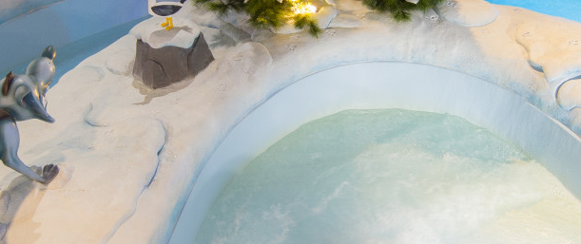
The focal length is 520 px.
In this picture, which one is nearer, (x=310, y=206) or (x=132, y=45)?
(x=310, y=206)

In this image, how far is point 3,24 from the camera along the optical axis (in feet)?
22.3

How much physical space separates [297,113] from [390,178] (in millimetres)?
1379

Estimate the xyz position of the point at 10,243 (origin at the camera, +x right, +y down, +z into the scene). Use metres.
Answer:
(-1.99, 0.85, 3.89)

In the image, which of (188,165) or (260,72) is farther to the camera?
(260,72)

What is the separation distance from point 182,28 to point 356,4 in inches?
96.5

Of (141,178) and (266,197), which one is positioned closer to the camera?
(141,178)

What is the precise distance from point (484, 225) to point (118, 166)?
10.8 ft

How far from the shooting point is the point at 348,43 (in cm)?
612

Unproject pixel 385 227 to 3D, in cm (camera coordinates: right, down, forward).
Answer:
(88, 95, 492)

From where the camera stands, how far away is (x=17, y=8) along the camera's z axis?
6.94 metres

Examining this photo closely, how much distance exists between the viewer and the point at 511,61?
5744mm

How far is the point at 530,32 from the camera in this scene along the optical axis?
5960 millimetres

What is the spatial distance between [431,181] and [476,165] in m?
0.59

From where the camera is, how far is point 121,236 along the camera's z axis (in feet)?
13.3

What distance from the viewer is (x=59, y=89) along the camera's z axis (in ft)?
18.1

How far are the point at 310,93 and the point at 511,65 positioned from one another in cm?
228

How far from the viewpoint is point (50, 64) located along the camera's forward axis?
3837 millimetres

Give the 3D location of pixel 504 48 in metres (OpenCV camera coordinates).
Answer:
(2.47, -0.86, 5.89)

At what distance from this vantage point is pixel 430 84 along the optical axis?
246 inches

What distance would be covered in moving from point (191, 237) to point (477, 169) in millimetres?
2957
